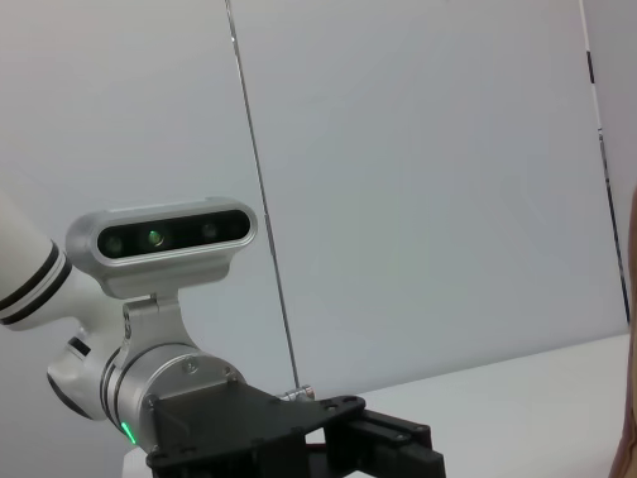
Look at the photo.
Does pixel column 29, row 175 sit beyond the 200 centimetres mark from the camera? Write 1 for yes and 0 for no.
0
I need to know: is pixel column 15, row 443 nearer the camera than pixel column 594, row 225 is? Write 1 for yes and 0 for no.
1
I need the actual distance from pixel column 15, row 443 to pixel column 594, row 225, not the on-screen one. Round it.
Close to 70 centimetres.
